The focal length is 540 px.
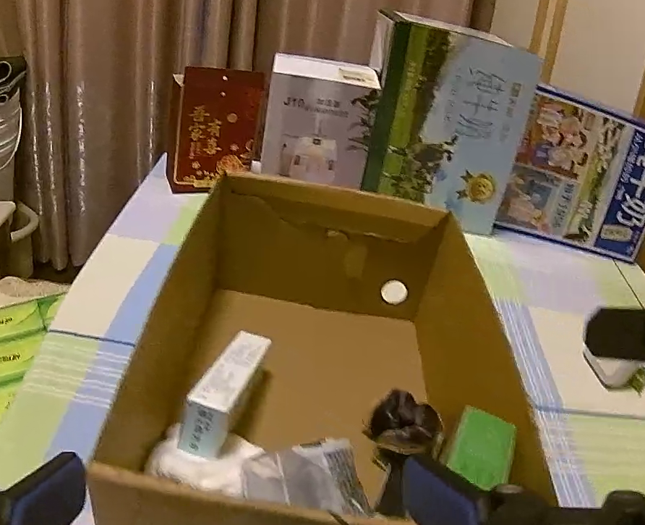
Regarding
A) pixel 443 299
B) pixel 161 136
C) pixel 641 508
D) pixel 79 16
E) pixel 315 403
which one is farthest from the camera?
pixel 161 136

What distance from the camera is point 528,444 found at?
0.859ft

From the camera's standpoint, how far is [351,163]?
70.9 cm

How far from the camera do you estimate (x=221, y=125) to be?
0.678 m

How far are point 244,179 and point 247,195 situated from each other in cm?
1.6

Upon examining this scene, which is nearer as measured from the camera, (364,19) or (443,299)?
(443,299)

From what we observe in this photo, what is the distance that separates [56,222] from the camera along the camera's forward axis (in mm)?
1674

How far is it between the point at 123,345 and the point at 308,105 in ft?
1.248

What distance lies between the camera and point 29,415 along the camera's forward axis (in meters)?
0.359

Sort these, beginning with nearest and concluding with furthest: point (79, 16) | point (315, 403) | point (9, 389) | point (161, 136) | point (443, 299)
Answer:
point (315, 403)
point (443, 299)
point (9, 389)
point (79, 16)
point (161, 136)

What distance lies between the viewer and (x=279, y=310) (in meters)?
0.529

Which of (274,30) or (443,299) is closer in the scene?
(443,299)

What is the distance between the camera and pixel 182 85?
63.8 cm

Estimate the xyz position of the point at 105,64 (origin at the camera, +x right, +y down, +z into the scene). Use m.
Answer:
(-0.649, -0.635, 1.502)

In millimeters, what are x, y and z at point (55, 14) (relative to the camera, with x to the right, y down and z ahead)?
(-769, -782, 1366)

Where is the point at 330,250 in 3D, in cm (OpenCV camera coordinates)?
(0.7, -1.1, 51.2)

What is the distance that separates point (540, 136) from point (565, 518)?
744 millimetres

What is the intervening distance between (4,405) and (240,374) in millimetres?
403

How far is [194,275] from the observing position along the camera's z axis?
1.352 feet

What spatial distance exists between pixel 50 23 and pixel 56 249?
30.74 inches

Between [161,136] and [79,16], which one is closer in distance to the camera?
[79,16]

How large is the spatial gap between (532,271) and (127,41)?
1370 millimetres

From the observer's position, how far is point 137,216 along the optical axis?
0.642 m
